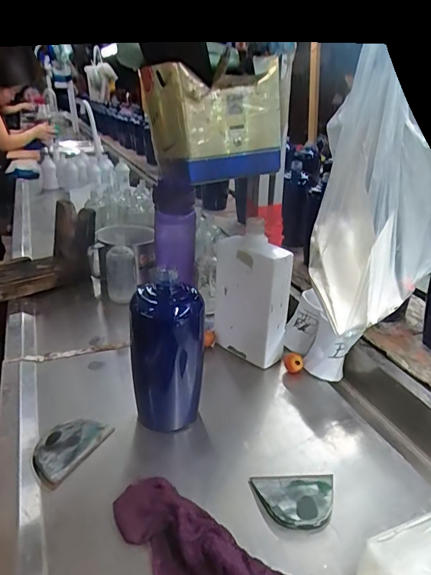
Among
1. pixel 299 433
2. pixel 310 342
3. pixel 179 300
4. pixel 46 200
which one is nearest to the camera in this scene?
pixel 179 300

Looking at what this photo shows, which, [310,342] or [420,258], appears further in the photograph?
[310,342]

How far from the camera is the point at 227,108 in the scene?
0.519 metres

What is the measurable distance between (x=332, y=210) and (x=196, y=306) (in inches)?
6.83

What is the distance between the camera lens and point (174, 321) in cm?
46.4

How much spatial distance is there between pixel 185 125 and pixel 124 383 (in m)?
0.367

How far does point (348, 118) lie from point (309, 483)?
14.06 inches

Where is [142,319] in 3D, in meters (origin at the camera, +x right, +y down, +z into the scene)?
(-0.079, 0.034, 0.469)

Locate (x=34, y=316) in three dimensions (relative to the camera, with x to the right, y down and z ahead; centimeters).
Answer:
(-32.1, 5.1, 76.9)

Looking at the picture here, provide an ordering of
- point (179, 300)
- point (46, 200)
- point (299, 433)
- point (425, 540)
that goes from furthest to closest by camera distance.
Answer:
point (46, 200)
point (299, 433)
point (179, 300)
point (425, 540)

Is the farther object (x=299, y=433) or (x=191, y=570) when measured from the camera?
(x=299, y=433)

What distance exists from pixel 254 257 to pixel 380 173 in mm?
218

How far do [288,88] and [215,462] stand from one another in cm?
47.4

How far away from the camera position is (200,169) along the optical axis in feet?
1.757

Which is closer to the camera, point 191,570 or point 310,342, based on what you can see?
point 191,570

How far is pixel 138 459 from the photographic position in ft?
1.588

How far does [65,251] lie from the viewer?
0.955m

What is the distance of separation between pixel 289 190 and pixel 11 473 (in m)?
0.779

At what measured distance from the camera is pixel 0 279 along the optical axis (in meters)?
0.810

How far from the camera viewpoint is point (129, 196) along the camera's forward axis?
1053 mm

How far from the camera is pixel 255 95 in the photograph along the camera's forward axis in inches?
20.92

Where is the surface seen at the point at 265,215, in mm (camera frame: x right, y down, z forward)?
(75, -108, 651)

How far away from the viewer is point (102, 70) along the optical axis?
6.236 feet
